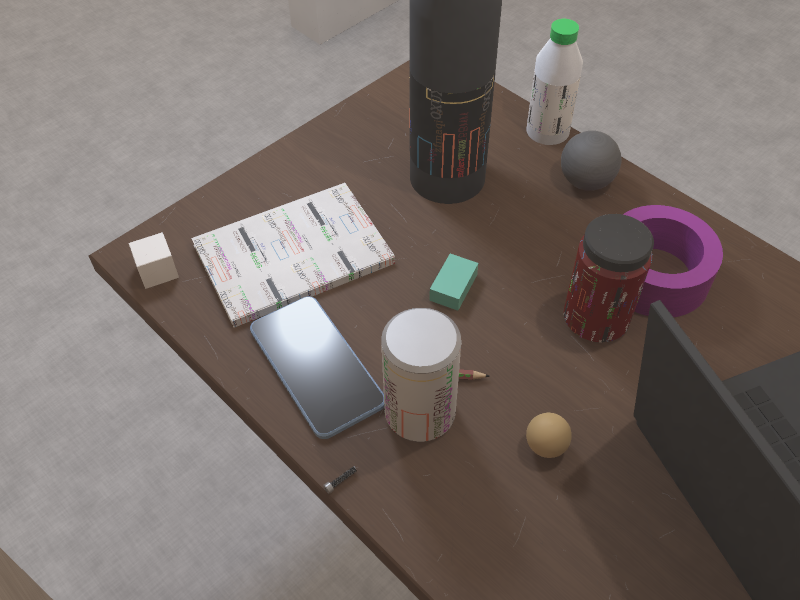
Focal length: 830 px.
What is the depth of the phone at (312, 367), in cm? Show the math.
Real span ≈ 7.3 cm
Edges: (285, 385), (348, 345)
Apparent span = √((348 − 285)² + (385 − 345)²) = 75 px
Depth = focal length × real span ÷ apparent span = 830 × 7.3 ÷ 75 = 80.8 cm
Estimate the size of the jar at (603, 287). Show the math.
Real span ≈ 13.0 cm
Edges: (586, 339), (627, 216)
Apparent span = √((627 − 586)² + (339 − 216)²) = 130 px
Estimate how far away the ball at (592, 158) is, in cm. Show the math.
Real span ≈ 6.4 cm
Edges: (569, 181), (612, 139)
Apparent span = √((612 − 569)² + (181 − 139)²) = 60 px
Depth = focal length × real span ÷ apparent span = 830 × 6.4 ÷ 60 = 88.5 cm
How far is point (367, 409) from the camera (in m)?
0.77
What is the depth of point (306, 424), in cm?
77.4
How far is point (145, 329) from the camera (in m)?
1.73
